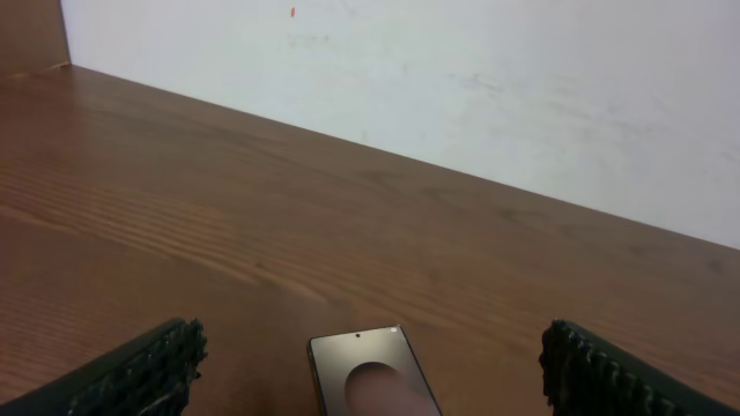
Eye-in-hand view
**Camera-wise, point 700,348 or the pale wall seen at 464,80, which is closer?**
point 700,348

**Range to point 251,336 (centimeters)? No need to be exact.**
28

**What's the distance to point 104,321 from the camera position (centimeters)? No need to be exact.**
26

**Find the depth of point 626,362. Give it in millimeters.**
72

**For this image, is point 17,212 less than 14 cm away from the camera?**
nope

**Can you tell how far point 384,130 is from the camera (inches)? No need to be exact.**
24

